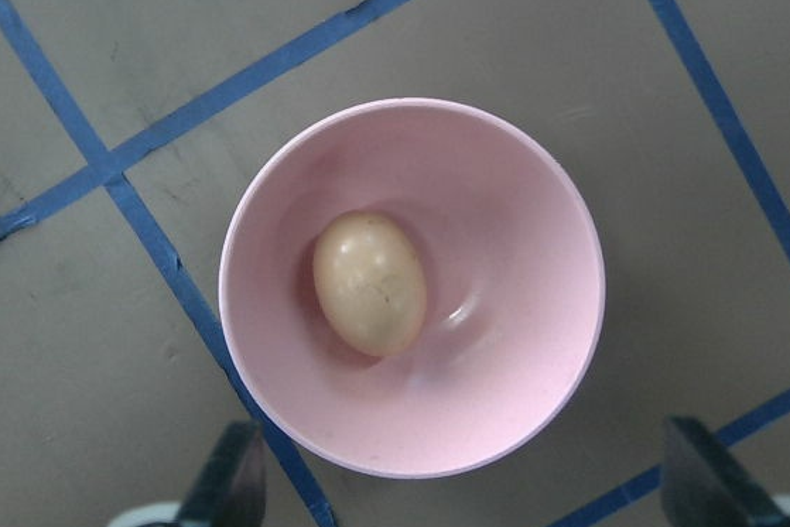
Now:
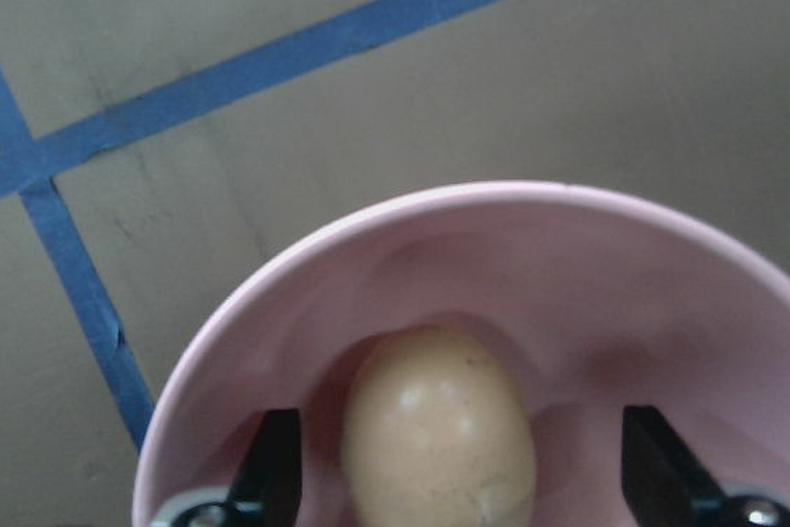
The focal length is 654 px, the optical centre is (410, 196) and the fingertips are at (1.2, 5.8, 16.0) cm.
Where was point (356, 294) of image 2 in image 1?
[308, 197]
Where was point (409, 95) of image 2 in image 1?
[326, 86]
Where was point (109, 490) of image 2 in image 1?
[184, 363]
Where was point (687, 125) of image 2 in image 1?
[483, 75]
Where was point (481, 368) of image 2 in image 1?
[378, 224]
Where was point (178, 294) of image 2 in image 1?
[210, 228]
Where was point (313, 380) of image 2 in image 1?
[295, 262]
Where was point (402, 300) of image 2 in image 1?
[334, 203]
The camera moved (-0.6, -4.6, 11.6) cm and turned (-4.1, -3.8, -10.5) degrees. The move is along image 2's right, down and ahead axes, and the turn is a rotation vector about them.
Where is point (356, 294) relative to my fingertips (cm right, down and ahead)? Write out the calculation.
In image 1: (308, 197)
Lens distortion: small
With the camera's turn undone = (308, 197) rotated by (4.1, 3.8, 10.5) degrees = (357, 136)
Parallax in y = 136 - 294 = -158 px
Pixels from centre = 136 - 196 = -60 px
Depth = (focal length * move down - pixels from centre * move ahead) / parallax = (654 * (-4.6) - (-60) * 11.6) / (-158) = (-3008.4 - (-696)) / (-158) = -2312.4 / (-158) = 14.6 cm
Right of the camera = (x - centre x) * depth / focal length = (356 - 410) * 14.6 / 654 = -1.2 cm
Down from the camera = (y - centre y) * depth / focal length = (294 - 196) * 14.6 / 654 = 2.2 cm
From the fingertips = (right, down, depth) - fingertips = (-1.2, 2.2, 14.6) - (1.2, 5.8, 16.0) = (-2.4, -3.6, -1.4) cm
Between the fingers? no
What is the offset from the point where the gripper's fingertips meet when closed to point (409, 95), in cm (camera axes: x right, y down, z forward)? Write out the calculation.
In image 1: (326, 86)
Lens distortion: small
With the camera's turn undone = (326, 86) rotated by (4.1, 3.8, 10.5) degrees = (395, 28)
Parallax in y = 28 - 95 = -67 px
Pixels from centre = 28 - 196 = -168 px
Depth = (focal length * move down - pixels from centre * move ahead) / parallax = (654 * (-4.6) - (-168) * 11.6) / (-67) = (-3008.4 - (-1948.8)) / (-67) = -1059.6 / (-67) = 15.8 cm
Right of the camera = (x - centre x) * depth / focal length = (409 - 410) * 15.8 / 654 = 0.0 cm
Down from the camera = (y - centre y) * depth / focal length = (95 - 196) * 15.8 / 654 = -2.4 cm
From the fingertips = (right, down, depth) - fingertips = (0.0, -2.4, 15.8) - (1.2, 5.8, 16.0) = (-1.2, -8.2, -0.2) cm
Between the fingers? no
